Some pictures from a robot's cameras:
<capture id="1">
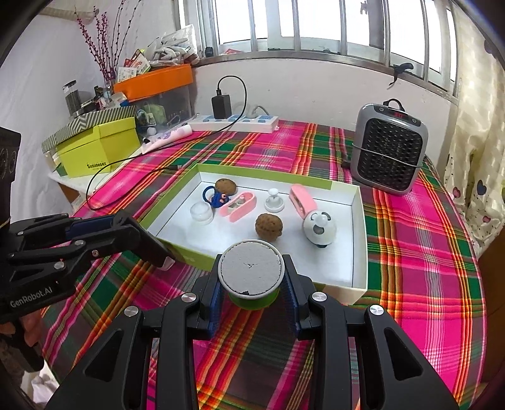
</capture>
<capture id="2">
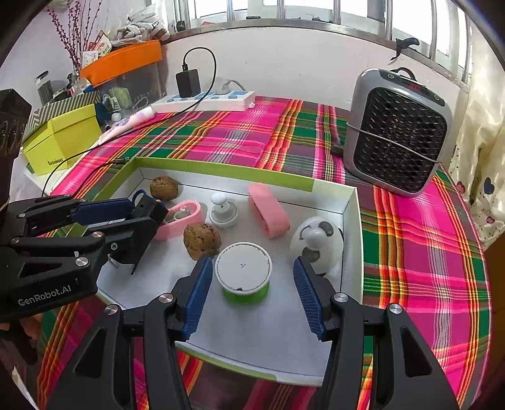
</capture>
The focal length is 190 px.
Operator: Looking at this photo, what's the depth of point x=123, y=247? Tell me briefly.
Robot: The depth is 4.0 inches.
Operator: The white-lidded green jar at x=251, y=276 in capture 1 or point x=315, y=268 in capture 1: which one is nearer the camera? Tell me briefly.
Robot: The white-lidded green jar at x=251, y=276 in capture 1 is closest.
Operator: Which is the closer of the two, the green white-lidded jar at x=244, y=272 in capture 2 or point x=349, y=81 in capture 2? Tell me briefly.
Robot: Going with the green white-lidded jar at x=244, y=272 in capture 2.
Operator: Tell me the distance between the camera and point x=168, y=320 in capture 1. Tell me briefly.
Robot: 2.4 inches or so.
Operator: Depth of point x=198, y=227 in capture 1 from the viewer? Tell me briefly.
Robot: About 9.3 inches.
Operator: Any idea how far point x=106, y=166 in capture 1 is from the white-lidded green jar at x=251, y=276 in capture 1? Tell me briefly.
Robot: The distance is about 18.6 inches.
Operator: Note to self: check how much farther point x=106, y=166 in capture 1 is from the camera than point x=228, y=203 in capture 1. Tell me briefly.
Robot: The gap is 5.0 inches.
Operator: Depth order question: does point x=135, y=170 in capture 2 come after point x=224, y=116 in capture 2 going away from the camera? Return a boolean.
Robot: False
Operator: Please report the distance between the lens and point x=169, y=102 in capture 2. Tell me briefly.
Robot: 14.9 inches or so.
